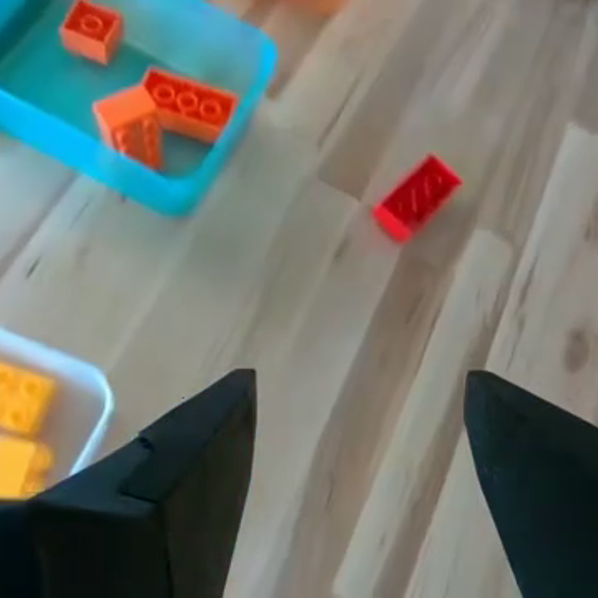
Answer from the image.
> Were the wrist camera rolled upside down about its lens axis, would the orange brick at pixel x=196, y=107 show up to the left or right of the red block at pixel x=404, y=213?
right
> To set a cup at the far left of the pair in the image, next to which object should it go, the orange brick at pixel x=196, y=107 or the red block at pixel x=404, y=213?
the orange brick
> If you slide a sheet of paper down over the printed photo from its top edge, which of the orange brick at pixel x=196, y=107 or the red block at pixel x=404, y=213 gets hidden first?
the orange brick
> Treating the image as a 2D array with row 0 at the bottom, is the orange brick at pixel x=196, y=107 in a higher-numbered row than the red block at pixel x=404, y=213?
yes
